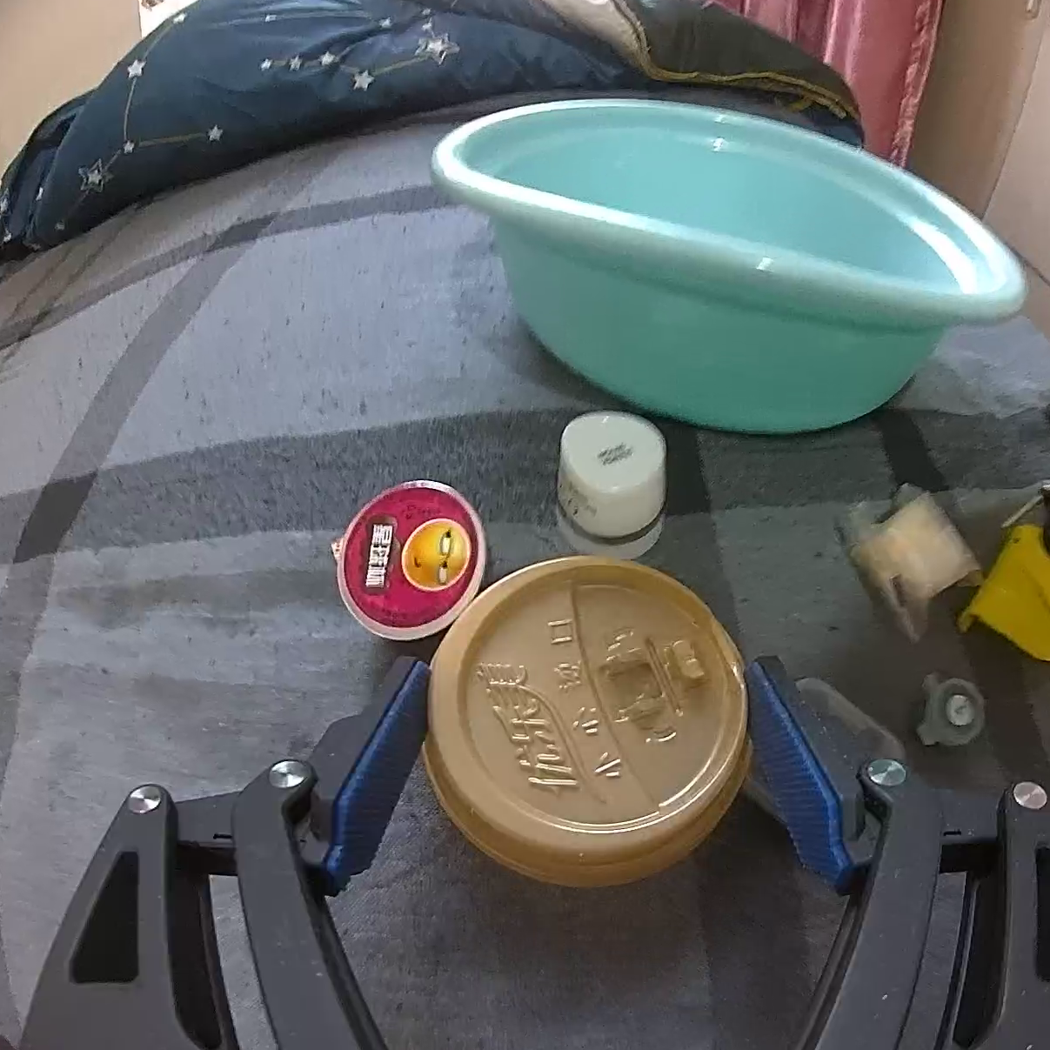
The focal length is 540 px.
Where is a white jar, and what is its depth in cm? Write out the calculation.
Position in the image: (611, 481)
Edges: (558, 484), (665, 484)
Span in pixels = 665 - 558 = 107 px
Real span: about 3.2 cm
Distance = focal length * real span / span in pixels = 540 * 3.2 / 107 = 16.1 cm
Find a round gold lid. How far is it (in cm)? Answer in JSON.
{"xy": [583, 717], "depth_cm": 11.0}
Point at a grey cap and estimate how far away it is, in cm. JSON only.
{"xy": [950, 707], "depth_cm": 12.8}
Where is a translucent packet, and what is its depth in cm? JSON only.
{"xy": [910, 551], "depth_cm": 15.6}
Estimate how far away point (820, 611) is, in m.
0.162
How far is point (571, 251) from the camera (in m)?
0.138
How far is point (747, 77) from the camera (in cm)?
54.7
